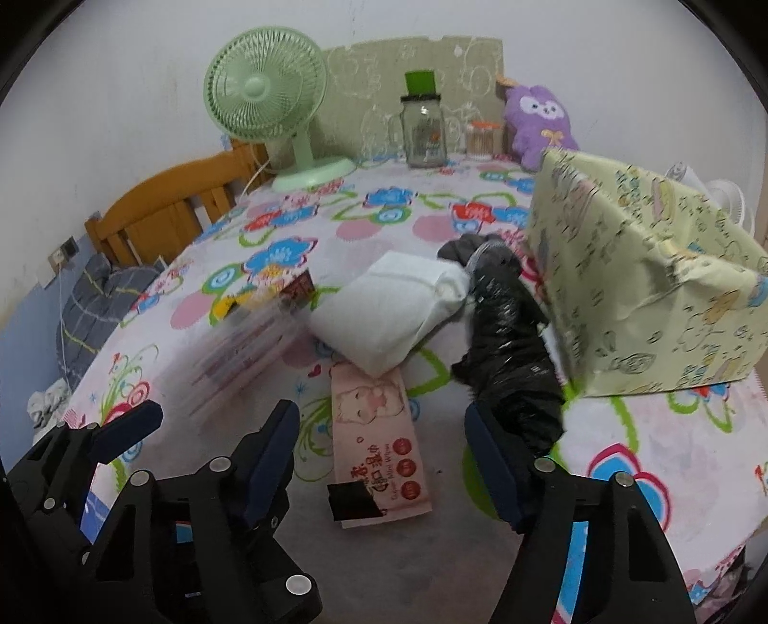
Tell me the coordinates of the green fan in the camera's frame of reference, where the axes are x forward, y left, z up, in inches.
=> [12.6, 6.7, 14.1]
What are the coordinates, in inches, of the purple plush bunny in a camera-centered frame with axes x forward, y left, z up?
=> [14.9, -11.2, 14.6]
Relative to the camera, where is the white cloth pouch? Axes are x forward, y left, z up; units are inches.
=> [6.6, 0.0, 0.3]
